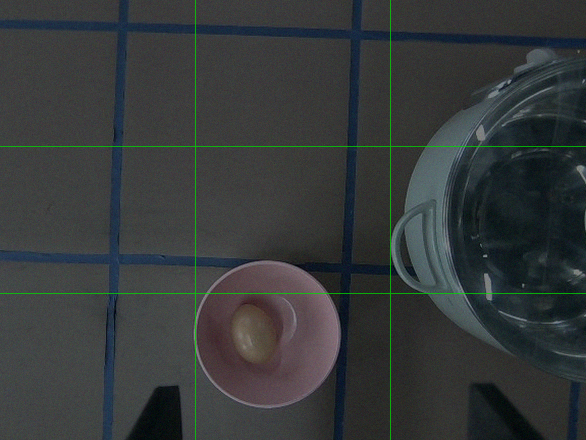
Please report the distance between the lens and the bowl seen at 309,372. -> 43.5 cm.
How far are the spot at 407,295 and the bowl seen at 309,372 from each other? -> Around 13.0 cm.
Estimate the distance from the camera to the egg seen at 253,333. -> It's 46.4 cm away.
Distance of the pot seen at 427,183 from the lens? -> It's 38.2 cm away.
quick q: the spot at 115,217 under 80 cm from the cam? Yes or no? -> yes
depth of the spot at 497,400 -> I'd say 13.2 cm.
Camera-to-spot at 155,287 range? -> Estimated at 48.5 cm.
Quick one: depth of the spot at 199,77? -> Roughly 48.4 cm from the viewpoint.
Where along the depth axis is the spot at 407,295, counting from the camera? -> Approximately 48.4 cm.
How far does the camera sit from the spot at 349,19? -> Depth: 48.3 cm.
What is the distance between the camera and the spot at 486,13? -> 48.2 cm, roughly.
